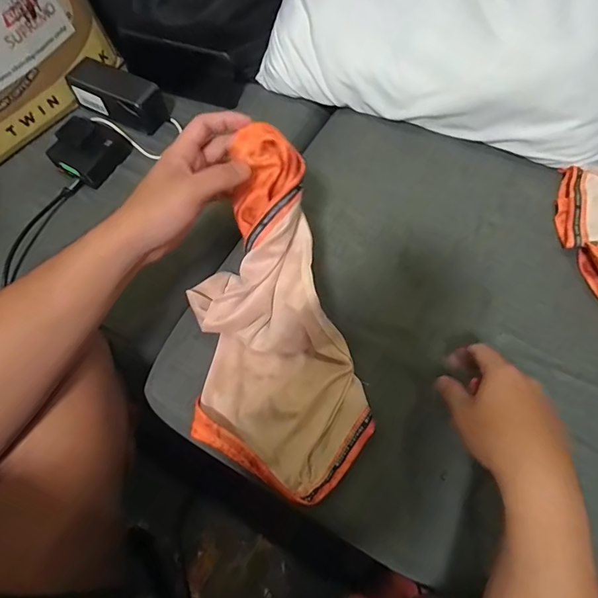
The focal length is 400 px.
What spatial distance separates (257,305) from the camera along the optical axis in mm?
411

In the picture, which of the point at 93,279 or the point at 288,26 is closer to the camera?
the point at 93,279

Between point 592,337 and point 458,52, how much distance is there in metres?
0.378

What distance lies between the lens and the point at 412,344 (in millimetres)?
445

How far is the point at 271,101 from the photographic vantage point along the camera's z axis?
61.0cm

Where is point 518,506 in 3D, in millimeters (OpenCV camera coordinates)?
(150, 142, 275)

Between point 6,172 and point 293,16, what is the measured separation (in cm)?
44.9

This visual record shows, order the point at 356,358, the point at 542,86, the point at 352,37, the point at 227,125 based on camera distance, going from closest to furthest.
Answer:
the point at 227,125
the point at 356,358
the point at 542,86
the point at 352,37

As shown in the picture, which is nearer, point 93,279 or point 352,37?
point 93,279

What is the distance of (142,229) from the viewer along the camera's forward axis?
1.076ft

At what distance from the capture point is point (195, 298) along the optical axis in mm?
438

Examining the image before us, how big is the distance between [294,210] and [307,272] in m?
0.061

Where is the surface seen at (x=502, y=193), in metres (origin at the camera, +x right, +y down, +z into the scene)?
(0.270, -0.140, 0.534)

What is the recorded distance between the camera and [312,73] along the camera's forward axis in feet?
1.872

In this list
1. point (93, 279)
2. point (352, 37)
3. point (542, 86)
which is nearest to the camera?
point (93, 279)

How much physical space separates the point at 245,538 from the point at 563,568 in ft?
1.967

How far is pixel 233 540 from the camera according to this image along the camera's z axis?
71.8 centimetres

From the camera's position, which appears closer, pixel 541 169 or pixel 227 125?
pixel 227 125

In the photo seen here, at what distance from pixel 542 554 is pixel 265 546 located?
1.896ft

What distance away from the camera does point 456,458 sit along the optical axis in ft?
1.322

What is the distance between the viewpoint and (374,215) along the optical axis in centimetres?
52.0

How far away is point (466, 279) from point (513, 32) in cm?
29.1

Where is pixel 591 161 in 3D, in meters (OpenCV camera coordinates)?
(0.392, -0.185, 0.540)
